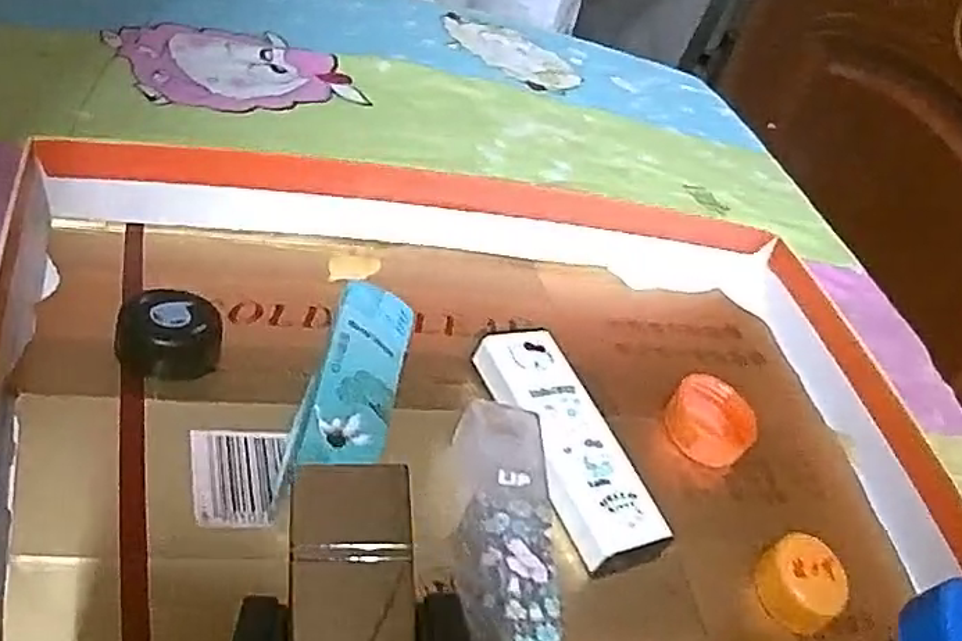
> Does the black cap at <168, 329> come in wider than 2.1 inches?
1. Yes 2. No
2
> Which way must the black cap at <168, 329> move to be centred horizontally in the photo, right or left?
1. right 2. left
1
